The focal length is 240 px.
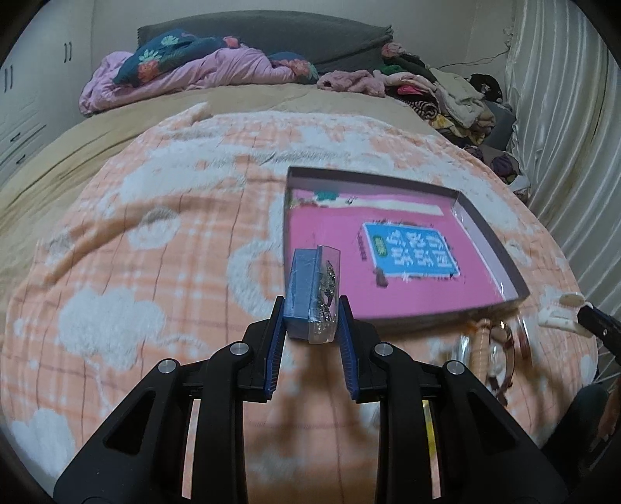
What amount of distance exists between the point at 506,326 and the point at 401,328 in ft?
0.472

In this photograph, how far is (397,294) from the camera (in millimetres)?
231

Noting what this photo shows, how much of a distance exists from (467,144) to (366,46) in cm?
111.7

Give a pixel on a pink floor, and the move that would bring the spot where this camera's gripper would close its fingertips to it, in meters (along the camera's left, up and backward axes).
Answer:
(408, 264), offset (-0.114, 0.014, -0.130)

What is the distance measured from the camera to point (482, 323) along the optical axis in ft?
0.610

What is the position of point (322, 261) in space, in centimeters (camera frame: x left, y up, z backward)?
(-0.6, -0.7, -12.2)

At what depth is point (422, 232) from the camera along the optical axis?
307 millimetres

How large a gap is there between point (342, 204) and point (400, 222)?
8.6 centimetres

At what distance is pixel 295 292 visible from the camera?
0.110 m

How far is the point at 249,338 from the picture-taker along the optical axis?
0.279 feet

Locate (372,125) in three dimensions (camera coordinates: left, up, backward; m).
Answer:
(-0.196, 0.383, -0.667)

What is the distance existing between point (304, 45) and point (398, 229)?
187.3 cm

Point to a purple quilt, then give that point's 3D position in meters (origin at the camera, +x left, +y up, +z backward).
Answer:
[186, 74], at (0.670, 0.940, -0.920)

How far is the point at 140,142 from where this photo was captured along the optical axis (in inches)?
16.81

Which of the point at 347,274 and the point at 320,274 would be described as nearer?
the point at 320,274

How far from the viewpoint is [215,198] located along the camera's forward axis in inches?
11.01

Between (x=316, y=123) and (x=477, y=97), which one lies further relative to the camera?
(x=477, y=97)

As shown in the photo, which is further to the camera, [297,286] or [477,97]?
[477,97]

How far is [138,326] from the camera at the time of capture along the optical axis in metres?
0.165

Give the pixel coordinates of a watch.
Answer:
[505, 343]
